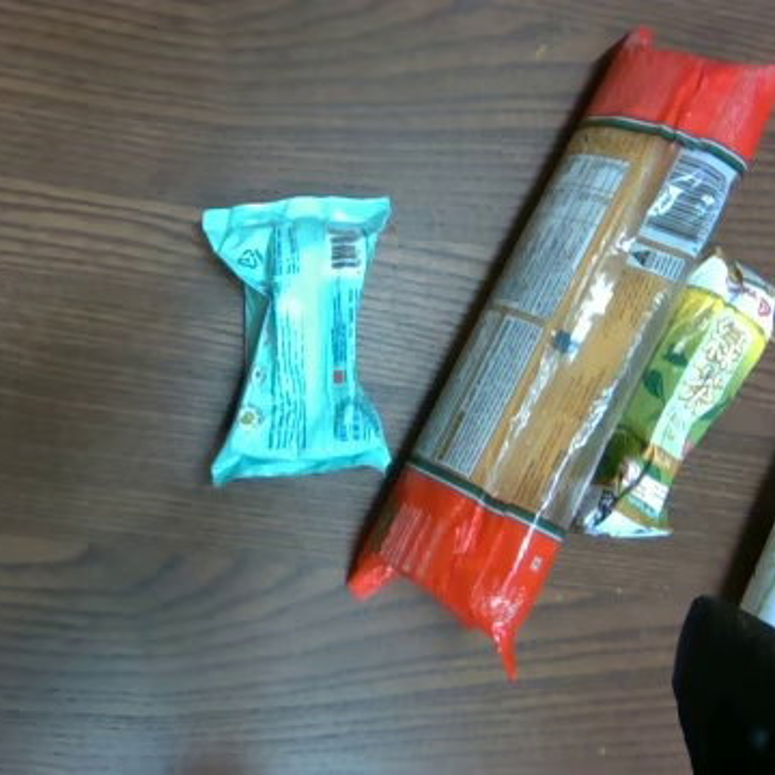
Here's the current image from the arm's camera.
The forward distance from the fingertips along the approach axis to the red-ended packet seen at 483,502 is 0.176 metres.
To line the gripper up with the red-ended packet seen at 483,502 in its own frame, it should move 0.080 metres right and 0.102 metres down.
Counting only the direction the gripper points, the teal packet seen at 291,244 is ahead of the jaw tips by 0.229 metres.
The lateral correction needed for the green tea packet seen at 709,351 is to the right.
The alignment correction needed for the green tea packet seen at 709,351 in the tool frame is 0.184 metres right and 0.049 metres down.
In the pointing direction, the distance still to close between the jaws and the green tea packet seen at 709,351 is 0.216 metres.
